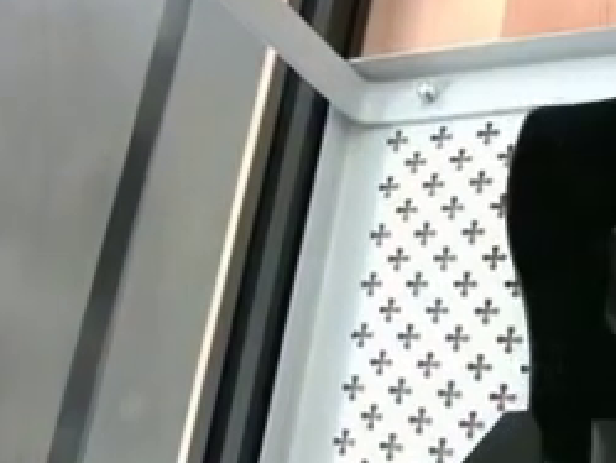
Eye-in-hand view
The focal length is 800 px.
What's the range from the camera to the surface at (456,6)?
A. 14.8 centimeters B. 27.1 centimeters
B.
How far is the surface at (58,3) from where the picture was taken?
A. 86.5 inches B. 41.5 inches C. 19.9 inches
A.
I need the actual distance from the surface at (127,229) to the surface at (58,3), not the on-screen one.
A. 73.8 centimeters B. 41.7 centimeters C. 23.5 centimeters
A.
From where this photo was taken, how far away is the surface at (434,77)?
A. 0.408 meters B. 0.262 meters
B.
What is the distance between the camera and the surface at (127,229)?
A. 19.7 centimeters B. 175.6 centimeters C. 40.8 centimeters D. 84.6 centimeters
B.
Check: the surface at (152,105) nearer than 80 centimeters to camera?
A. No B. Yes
A.
